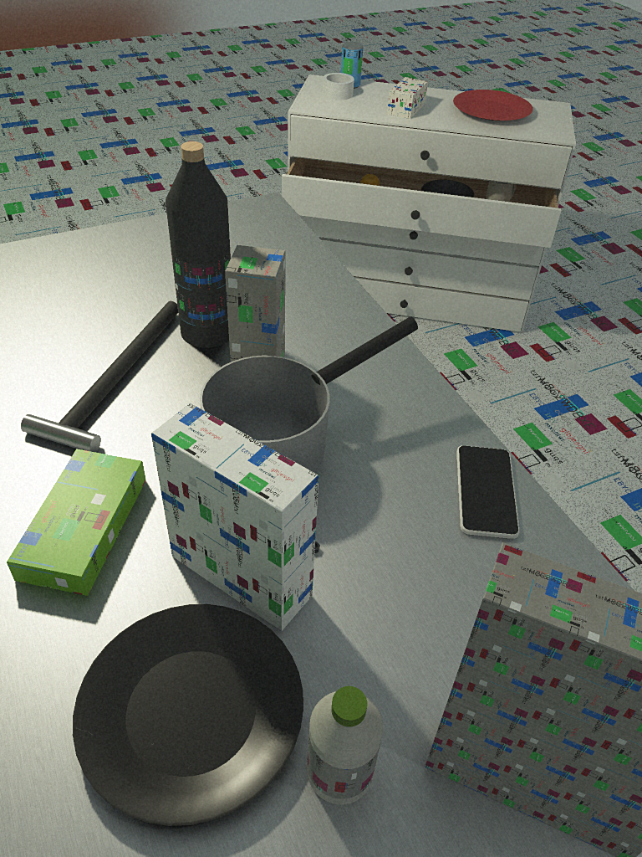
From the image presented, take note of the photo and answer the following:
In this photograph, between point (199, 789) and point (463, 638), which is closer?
point (199, 789)

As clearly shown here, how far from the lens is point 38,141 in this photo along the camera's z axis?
11.610ft

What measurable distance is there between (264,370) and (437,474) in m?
0.281

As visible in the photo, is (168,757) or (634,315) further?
(634,315)

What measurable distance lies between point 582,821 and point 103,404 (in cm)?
79.6

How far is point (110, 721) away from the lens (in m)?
0.742

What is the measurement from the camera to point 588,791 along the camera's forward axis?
0.627 metres

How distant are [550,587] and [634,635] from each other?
0.202ft

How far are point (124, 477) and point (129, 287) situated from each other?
0.488 metres

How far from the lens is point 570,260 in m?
2.953

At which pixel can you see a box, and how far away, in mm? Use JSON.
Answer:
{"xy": [78, 522], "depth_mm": 881}

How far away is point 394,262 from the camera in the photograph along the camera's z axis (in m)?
2.489

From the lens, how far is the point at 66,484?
92.2 centimetres

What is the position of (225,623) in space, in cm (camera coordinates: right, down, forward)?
(-10.6, 21.6, 81.8)

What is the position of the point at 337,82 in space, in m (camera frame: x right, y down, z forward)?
(0.052, -1.095, 2.343)

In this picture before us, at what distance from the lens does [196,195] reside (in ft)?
3.345

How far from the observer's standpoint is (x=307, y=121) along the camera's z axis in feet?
7.277

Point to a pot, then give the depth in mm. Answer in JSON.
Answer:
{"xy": [286, 397], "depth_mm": 1073}

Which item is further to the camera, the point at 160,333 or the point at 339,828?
the point at 160,333
